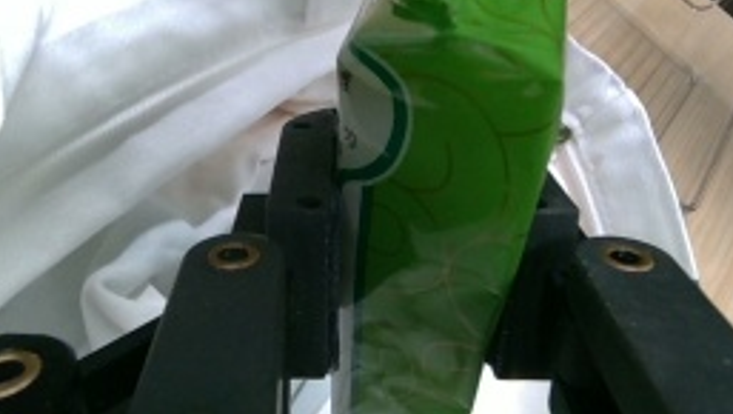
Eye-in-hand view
### Distance from point x=708, y=15 to point x=101, y=75 in centimetres?
~51.8 centimeters

### Tell me the distance between the camera and point x=377, y=398. Use centimetres.
~9.8 centimeters

### Along the camera's viewing axis, how much farther is point x=668, y=112 than point x=27, y=7 in centimetres?
~26.4 centimeters

### From this vantage point, how far off is point x=101, y=75 in centimetres?
~17.2 centimeters

### Tell me if point x=708, y=15 is nearer to the camera than 100 centimeters. Write 1 for yes and 0 for no.
1

### In this photo, does point x=7, y=195 lie less than 8 centimeters from the point the shot was taken from? Write 1 for yes and 0 for no.
0

### Quick one: depth of point x=663, y=398 in centimetres?
~5.7 centimeters

